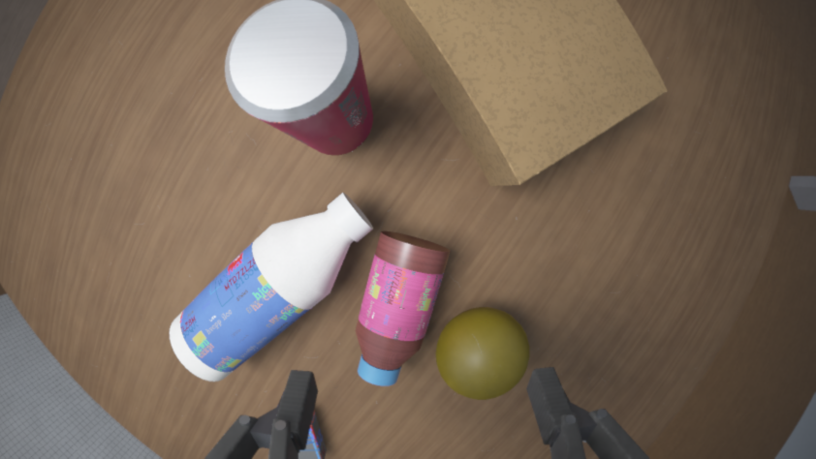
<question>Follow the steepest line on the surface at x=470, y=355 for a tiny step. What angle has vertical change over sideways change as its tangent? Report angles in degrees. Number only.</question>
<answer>37</answer>
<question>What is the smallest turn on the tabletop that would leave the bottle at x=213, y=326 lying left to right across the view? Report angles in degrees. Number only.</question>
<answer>39</answer>
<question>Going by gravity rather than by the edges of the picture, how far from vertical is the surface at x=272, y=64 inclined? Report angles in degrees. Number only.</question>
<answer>90</answer>
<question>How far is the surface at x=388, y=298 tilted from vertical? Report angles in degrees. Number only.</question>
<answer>67</answer>
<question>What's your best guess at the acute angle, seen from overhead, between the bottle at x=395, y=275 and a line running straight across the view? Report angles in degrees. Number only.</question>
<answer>75</answer>
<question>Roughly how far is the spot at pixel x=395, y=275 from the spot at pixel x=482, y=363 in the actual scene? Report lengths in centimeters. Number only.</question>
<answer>8</answer>
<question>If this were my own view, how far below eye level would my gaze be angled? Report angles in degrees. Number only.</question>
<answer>83</answer>
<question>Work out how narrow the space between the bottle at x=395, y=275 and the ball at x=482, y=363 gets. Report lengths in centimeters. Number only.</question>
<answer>1</answer>
